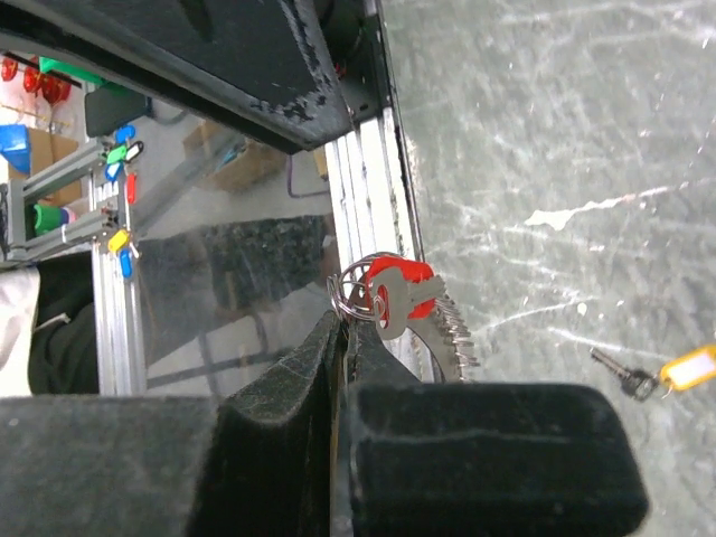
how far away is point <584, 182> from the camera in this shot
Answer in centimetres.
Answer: 37.6
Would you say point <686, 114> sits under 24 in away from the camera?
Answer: Yes
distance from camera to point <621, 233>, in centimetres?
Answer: 36.1
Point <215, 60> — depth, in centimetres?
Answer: 9.6
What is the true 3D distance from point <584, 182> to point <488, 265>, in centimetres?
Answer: 10.9
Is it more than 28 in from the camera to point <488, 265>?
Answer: No
